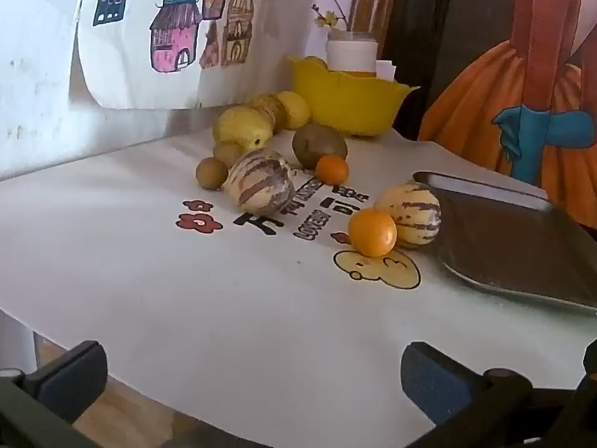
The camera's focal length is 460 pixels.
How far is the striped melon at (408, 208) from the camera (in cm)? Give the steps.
Actual size ≈ 4.9 cm
Opposite edges: (395, 186), (429, 243)
Apparent size = sqrt((429 - 395)^2 + (243 - 186)^2) = 66 px
Distance = focal length * actual size / apparent size = 460 * 4.9 / 66 = 34.2 cm
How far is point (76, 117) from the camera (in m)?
0.36
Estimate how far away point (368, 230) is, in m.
0.30
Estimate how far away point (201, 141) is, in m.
0.50
